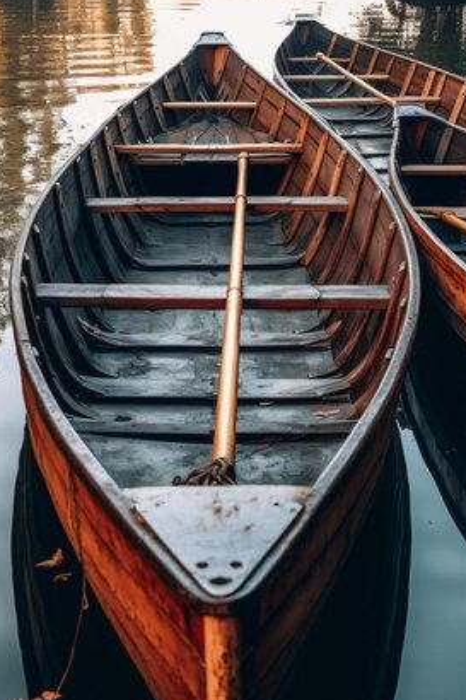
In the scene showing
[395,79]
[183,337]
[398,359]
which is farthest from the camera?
[395,79]

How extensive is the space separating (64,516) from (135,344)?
8.67 feet

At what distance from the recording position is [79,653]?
17.0 ft

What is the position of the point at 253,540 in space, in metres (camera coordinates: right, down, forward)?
(0.08, 0.74, 3.42)

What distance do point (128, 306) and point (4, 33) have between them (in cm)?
2517

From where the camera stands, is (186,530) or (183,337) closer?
(186,530)

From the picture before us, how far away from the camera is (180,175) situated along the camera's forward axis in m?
11.4

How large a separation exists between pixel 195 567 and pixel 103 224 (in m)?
6.28

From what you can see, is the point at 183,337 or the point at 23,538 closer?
the point at 23,538

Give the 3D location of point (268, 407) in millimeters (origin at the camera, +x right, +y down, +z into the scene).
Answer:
(265, 422, 6485)

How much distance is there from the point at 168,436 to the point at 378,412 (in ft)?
6.41

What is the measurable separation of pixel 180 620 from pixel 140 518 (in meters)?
0.43

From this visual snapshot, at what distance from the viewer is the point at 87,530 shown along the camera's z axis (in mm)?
4350

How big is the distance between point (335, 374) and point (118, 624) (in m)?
3.12

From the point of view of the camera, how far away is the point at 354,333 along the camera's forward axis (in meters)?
7.16

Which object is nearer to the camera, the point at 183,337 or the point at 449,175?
the point at 183,337

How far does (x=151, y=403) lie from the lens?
6488mm

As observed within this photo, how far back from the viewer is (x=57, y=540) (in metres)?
6.16

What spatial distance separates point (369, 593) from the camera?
18.8 ft

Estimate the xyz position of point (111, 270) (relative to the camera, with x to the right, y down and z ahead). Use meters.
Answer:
(-1.20, -0.79, 8.67)

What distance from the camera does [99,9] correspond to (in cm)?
3681

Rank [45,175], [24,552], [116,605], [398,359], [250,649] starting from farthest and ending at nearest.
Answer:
[45,175], [24,552], [398,359], [116,605], [250,649]

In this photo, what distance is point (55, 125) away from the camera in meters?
17.6
